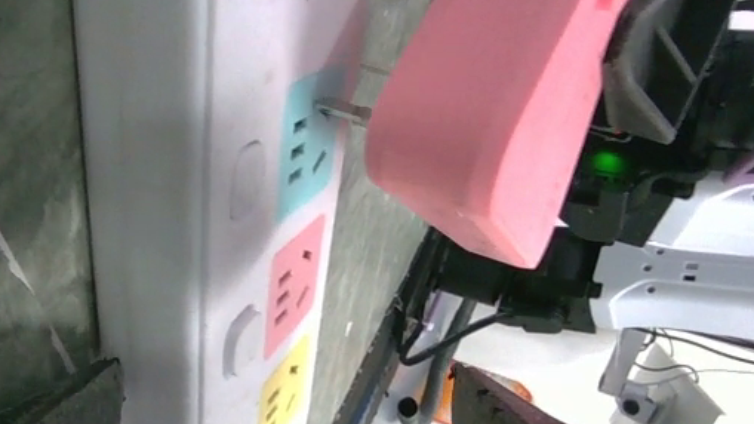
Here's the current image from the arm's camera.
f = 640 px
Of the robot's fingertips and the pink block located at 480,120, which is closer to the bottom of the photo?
the robot's fingertips
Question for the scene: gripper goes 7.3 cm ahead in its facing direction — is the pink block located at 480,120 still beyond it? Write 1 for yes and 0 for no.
0
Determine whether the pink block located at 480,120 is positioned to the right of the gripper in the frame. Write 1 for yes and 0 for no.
1
